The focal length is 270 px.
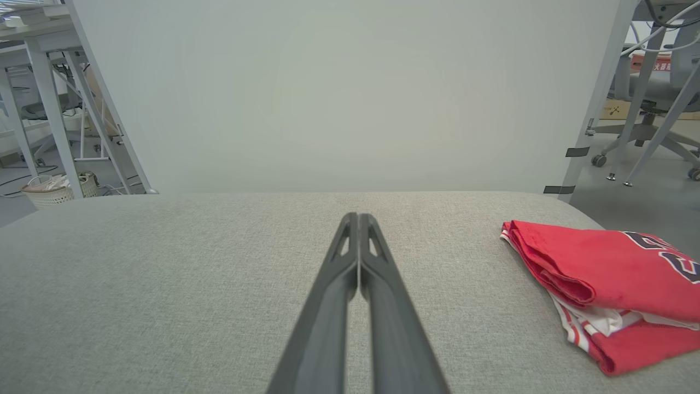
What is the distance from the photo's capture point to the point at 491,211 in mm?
426

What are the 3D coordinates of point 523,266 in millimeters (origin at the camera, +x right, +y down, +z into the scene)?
(205, 83, 310)

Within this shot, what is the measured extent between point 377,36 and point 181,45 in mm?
472

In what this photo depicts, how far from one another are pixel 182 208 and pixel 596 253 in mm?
603

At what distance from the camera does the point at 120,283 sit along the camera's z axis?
31.3cm

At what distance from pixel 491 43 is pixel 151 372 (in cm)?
70.2

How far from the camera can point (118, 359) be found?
23.3 cm

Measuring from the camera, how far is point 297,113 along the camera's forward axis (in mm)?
664

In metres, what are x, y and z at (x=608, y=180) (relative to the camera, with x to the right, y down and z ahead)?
(1.527, -0.085, 1.515)

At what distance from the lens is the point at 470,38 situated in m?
0.521

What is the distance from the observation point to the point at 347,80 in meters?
0.604

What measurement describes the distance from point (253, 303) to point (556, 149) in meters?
0.684

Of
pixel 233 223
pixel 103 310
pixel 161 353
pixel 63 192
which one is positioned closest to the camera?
pixel 161 353

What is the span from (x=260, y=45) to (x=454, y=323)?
0.653 meters

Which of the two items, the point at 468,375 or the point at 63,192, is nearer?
the point at 468,375

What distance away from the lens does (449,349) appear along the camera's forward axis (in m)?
0.226

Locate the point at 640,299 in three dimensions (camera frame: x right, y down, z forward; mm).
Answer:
(244, 87, 211)

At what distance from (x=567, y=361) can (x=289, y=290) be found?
0.851ft

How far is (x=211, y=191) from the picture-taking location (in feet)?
2.776

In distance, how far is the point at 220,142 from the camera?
74.8cm

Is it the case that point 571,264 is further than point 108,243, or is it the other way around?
point 108,243

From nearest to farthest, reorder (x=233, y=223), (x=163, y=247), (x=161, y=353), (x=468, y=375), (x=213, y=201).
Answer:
(x=468, y=375), (x=161, y=353), (x=163, y=247), (x=233, y=223), (x=213, y=201)

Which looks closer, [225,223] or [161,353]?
[161,353]
